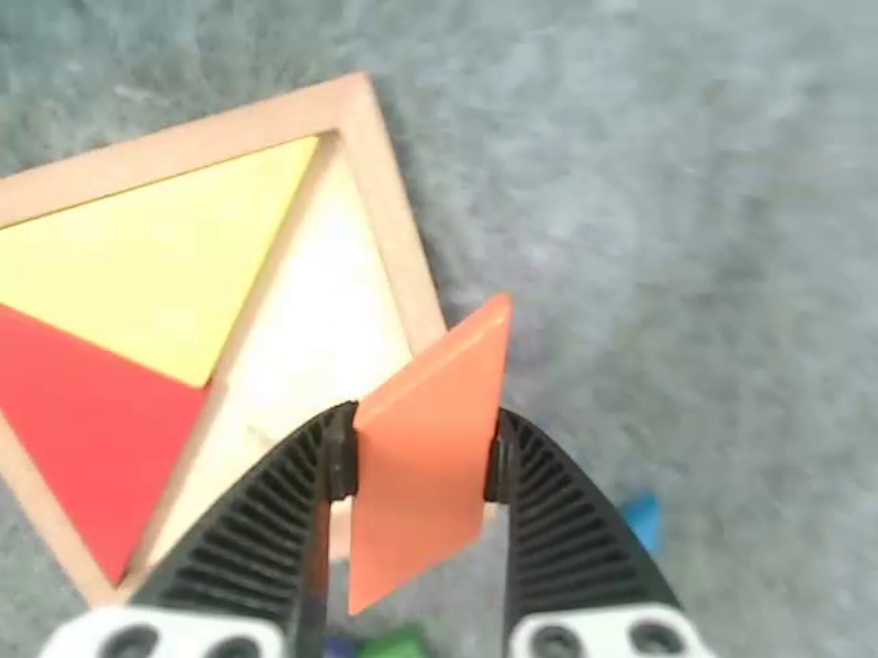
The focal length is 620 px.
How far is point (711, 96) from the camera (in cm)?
16.4
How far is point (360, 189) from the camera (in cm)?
15.4
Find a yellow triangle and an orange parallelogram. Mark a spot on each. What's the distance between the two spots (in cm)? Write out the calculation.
Yellow triangle: at (180, 262), depth: about 15.3 cm
Orange parallelogram: at (427, 473), depth: about 12.6 cm
Difference in the image plane: about 7.6 cm
Depth difference = 15.3 - 12.6 = 2.7 cm
Straight-line distance = sqrt(difference in the image plane^2 + depth difference^2) = sqrt(7.6^2 + 2.7^2) = 8.1 cm
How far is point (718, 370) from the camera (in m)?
0.193
